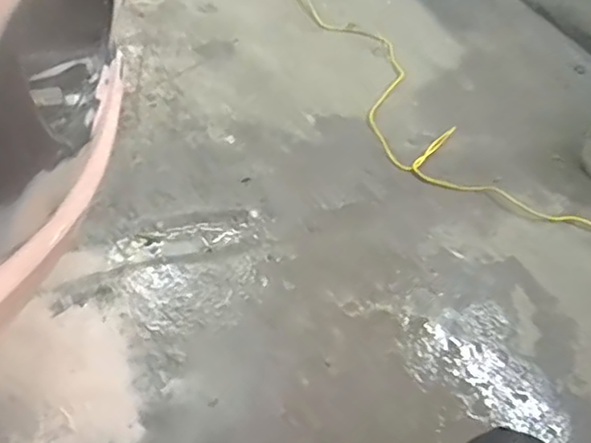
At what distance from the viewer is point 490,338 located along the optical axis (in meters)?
1.079

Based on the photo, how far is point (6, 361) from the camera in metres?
1.023

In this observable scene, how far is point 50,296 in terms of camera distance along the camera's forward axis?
1.121 metres

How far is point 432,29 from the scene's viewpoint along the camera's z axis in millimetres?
1844

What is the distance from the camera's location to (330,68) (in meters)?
1.715

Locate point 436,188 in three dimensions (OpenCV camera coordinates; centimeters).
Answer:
(31.5, -7.3, 138.4)

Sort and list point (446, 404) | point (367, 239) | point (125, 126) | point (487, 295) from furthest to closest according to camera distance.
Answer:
point (125, 126) → point (367, 239) → point (487, 295) → point (446, 404)

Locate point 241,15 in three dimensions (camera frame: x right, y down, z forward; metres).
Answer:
(-0.153, -0.591, 1.827)

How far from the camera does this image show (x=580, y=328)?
3.616 ft

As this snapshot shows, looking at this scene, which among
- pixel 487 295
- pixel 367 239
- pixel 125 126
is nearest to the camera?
pixel 487 295

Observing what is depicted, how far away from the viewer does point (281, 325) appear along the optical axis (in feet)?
3.635

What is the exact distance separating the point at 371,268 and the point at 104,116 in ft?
2.575

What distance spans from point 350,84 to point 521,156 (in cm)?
49.7

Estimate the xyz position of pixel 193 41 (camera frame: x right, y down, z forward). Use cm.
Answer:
(-27.9, -49.4, 175.1)

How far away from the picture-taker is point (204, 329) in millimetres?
1084

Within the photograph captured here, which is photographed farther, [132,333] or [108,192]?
[108,192]

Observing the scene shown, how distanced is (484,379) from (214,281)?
0.510 metres

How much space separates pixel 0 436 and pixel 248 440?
360mm

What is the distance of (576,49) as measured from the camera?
1.738 metres

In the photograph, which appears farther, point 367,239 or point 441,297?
point 367,239

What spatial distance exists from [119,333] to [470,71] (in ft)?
3.814

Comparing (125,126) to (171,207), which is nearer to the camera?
(171,207)

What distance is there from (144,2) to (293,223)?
94.6cm
